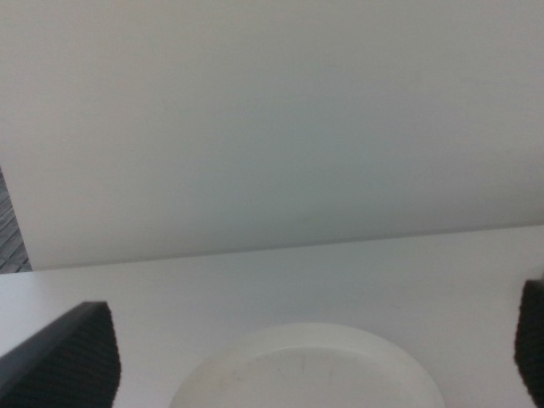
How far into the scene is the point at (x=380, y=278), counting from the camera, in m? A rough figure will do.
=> 0.53 m
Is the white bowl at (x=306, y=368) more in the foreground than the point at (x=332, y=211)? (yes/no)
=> Yes
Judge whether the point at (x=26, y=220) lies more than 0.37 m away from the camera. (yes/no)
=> Yes
